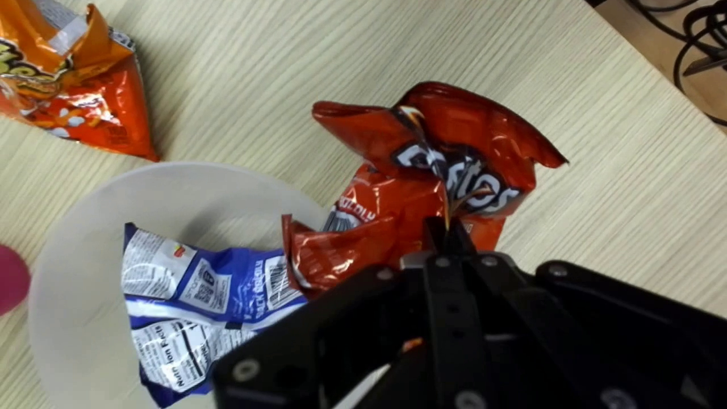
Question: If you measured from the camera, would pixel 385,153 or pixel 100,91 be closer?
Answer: pixel 385,153

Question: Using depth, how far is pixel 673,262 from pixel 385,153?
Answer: 268 mm

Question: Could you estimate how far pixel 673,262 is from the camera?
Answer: 310 mm

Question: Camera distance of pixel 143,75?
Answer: 296 mm

